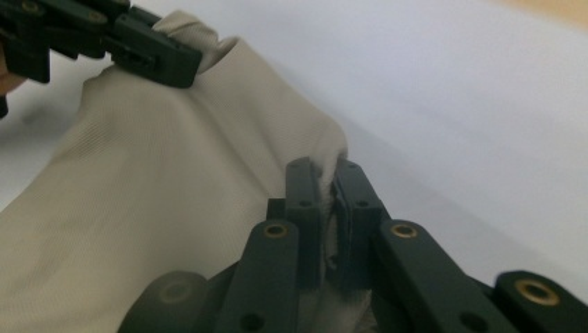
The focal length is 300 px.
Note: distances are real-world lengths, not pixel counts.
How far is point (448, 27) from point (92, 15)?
0.204 meters

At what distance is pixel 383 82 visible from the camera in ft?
0.585

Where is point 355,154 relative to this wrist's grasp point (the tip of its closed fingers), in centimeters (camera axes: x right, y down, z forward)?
(2.3, -1.2, 4.2)

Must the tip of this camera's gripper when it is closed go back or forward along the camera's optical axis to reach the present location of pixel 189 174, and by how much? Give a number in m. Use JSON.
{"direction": "forward", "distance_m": 0.023}

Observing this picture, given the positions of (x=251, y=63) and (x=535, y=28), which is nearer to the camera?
(x=251, y=63)

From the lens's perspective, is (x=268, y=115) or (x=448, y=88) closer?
(x=268, y=115)

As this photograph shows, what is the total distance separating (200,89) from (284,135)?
0.066m

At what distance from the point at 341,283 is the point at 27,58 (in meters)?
0.173

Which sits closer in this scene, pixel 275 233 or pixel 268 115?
pixel 275 233

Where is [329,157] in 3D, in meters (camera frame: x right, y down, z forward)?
(0.013, -0.003, 0.107)

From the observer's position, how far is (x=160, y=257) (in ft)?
0.400

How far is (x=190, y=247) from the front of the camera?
117 mm

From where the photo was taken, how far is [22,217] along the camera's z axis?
0.510ft

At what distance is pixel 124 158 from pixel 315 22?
157mm

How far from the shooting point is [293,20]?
0.223 metres

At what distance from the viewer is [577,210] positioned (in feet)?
0.412

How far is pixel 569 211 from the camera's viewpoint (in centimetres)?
12.6

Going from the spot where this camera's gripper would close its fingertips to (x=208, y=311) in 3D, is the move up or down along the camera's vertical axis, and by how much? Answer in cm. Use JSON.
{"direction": "down", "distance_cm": 1.8}

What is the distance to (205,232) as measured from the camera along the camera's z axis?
0.117m

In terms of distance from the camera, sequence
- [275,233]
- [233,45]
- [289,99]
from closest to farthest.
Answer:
[275,233]
[289,99]
[233,45]

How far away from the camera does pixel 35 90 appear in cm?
21.8

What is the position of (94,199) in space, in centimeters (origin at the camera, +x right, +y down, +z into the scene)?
(-10.2, 1.7, 15.4)

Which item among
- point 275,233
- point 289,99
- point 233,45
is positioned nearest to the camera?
point 275,233

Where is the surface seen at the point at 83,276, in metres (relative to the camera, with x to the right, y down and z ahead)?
(-0.089, 0.047, 0.127)

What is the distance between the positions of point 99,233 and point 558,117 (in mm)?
232

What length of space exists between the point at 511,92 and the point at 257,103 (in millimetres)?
137

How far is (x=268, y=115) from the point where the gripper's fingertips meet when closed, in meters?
0.041
